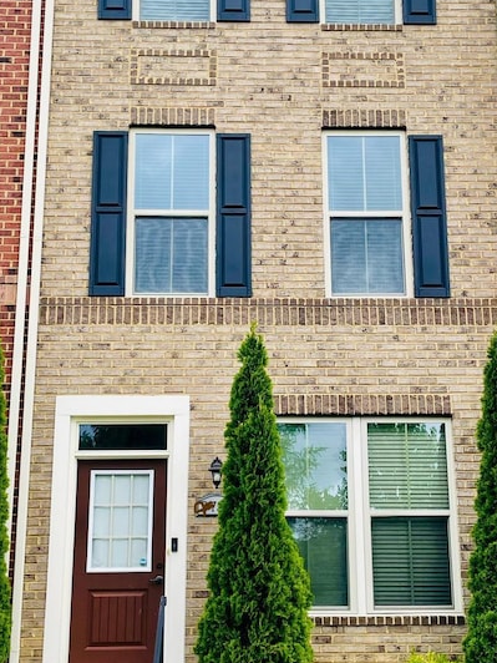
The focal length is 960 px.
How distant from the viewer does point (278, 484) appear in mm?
8144

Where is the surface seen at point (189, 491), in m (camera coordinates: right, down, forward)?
(-0.54, 1.47, 8.90)

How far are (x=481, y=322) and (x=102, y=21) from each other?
496 cm

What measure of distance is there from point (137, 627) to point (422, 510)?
284 centimetres

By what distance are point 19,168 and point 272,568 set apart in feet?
15.3

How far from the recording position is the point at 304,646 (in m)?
7.93

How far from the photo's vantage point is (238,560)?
313 inches

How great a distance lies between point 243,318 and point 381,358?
1391mm

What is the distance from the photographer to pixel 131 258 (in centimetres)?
956

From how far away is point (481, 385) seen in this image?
30.3 feet

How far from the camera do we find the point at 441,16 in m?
10.1

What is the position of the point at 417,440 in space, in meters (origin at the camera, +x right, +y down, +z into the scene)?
(1.63, 1.05, 9.21)

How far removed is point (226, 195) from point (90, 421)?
102 inches

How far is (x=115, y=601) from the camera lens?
8850mm

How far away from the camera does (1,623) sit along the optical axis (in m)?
8.16

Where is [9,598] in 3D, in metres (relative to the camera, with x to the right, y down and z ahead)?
(-2.04, 2.29, 8.33)

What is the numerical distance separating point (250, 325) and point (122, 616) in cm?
289

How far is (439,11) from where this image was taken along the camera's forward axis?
10125 millimetres
